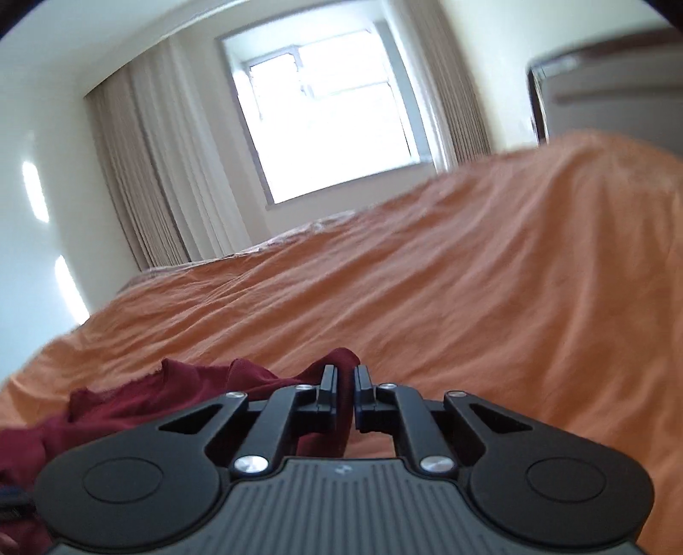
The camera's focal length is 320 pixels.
### what depth is the orange cover @ column 470, row 278 at
Tell me briefly.
Close to 0.9 feet.

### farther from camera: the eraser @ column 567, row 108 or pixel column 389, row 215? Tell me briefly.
I can't see the eraser here.

